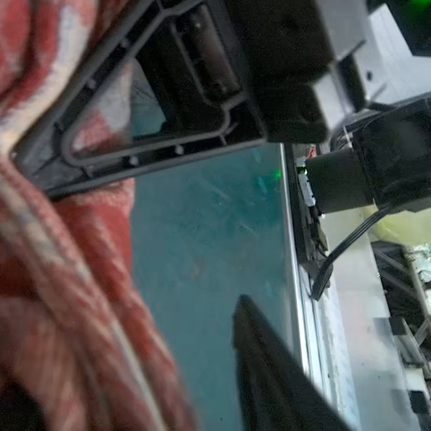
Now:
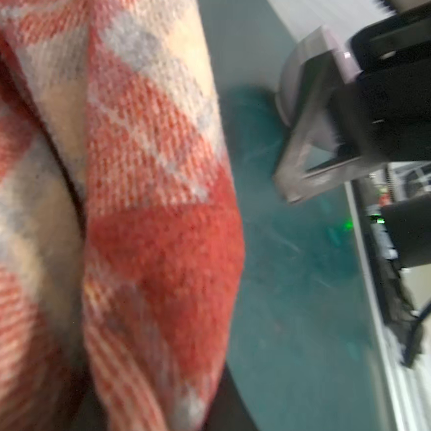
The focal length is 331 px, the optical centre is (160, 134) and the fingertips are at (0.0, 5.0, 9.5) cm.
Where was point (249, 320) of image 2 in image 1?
[170, 262]
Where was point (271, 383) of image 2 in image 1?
[187, 319]
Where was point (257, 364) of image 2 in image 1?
[172, 301]
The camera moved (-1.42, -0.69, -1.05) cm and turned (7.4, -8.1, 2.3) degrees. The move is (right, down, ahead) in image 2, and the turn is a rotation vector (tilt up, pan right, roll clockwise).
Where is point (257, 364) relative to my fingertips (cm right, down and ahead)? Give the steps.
Match in image 1: (172, 301)
Lens distortion: small
Corrected for the turn = (172, 301) rotated by (-7.4, 8.1, -2.3) degrees = (231, 361)
Shift in x = 231 − 257 = -26 px
Pixels from centre = 231 − 160 = 71 px
Depth = (focal length × move right − pixels from centre × move ahead) ÷ shift = (331 × (-1.42) − 71 × (-1.05)) ÷ (-26) = (-470.02 − (-74.55)) ÷ (-26) = -395.47 ÷ (-26) = 15.2 cm
Right of the camera ≈ 4.4 cm
Down from the camera ≈ 9.9 cm
Offset = (right, down, depth) − fingertips = (4.4, 9.9, 15.2) − (0.0, 5.0, 9.5) = (4.4, 4.9, 5.7) cm
If I closed now, would that point be between the fingertips? no
